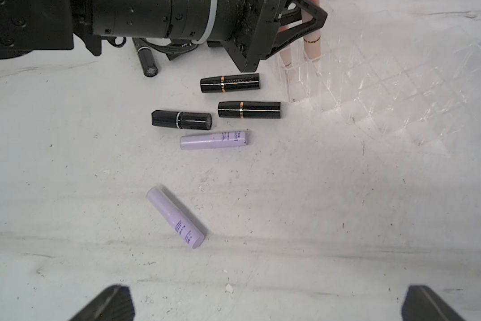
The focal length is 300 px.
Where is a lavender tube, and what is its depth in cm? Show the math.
Position in the image: (179, 222)
Endpoints: (149, 190), (200, 244)
Size in the image = sqrt((200 - 149)**2 + (244 - 190)**2) = 74 px
Real size ~ 8.3 cm
Distance from the camera = focal length * real size / size in the image = 300 * 8.3 / 74 = 33.6 cm
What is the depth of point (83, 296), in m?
0.312
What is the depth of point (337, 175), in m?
0.339
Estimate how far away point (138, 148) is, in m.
0.388
